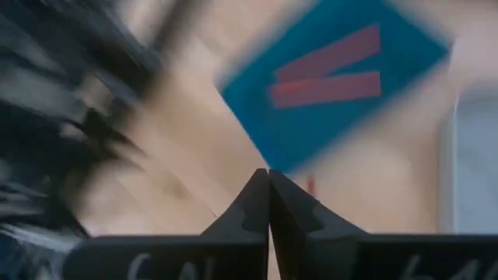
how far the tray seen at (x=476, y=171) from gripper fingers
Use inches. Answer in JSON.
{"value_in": 13.1}
